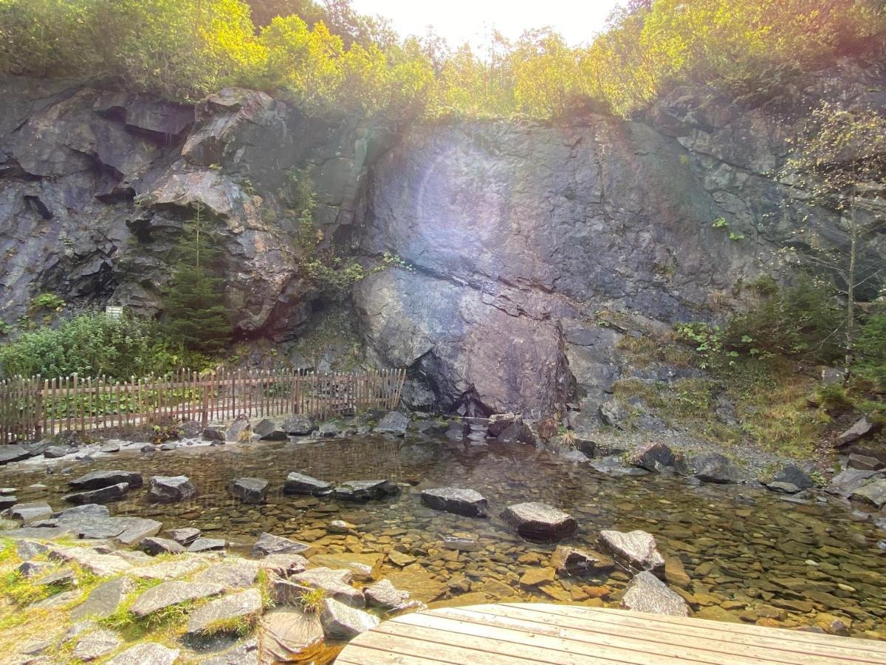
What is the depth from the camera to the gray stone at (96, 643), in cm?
321.5
